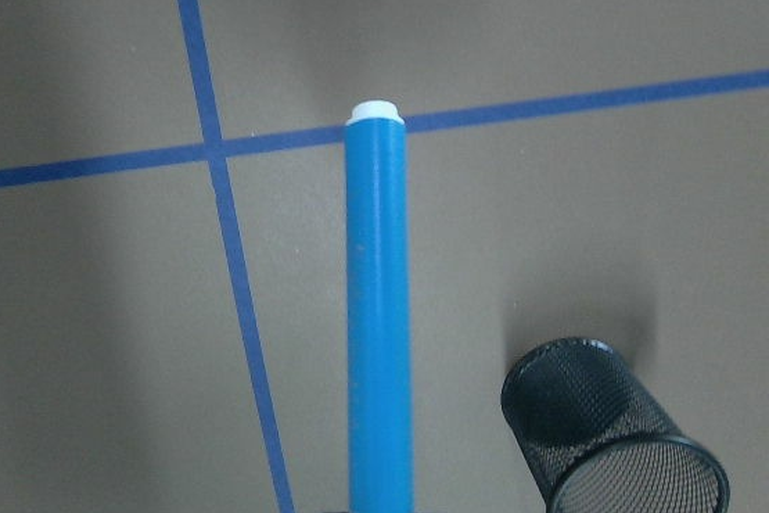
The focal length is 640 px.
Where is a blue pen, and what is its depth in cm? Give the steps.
Pixel: (378, 368)
Edge pixels: (347, 320), (407, 319)
Size in the image = √((407 - 347)² + (320 - 319)²) = 60 px
Physical size ≈ 1.4 cm
Distance = focal length · physical size / size in the image = 640 · 1.4 / 60 = 14.9 cm
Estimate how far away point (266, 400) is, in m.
0.410
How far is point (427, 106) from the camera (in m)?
0.350
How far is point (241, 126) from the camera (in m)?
0.349
